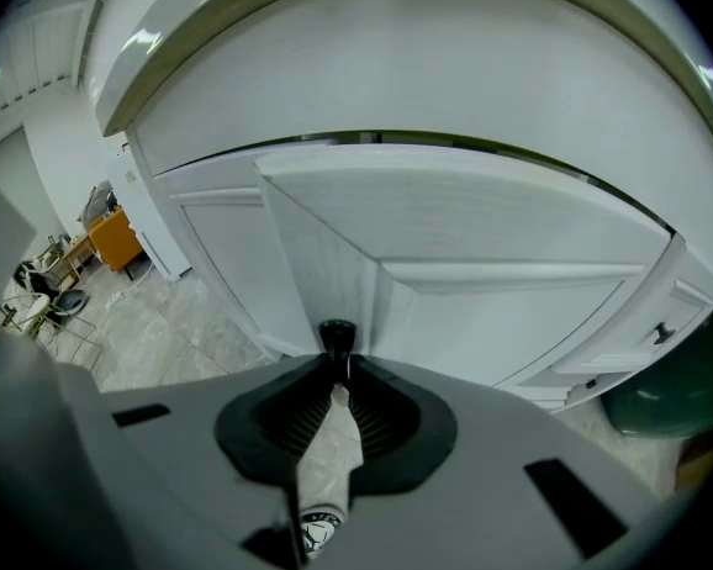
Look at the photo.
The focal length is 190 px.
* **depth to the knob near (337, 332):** 10.5 centimetres
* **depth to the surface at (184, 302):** 81.8 centimetres
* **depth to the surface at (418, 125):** 7.4 centimetres
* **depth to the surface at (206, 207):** 17.2 centimetres
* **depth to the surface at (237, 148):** 10.8 centimetres
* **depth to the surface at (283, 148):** 10.3 centimetres
